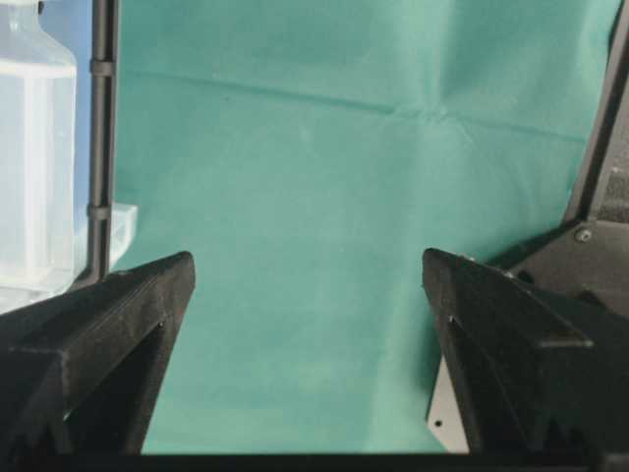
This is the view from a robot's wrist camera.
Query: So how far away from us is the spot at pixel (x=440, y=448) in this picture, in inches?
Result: 17 in
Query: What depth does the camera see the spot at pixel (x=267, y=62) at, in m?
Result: 0.34 m
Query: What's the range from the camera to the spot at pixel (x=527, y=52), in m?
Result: 0.34 m
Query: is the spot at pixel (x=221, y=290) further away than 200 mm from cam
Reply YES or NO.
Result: YES
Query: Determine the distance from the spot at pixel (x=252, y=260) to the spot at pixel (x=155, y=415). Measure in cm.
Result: 13 cm
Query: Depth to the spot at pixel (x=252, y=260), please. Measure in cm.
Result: 39 cm
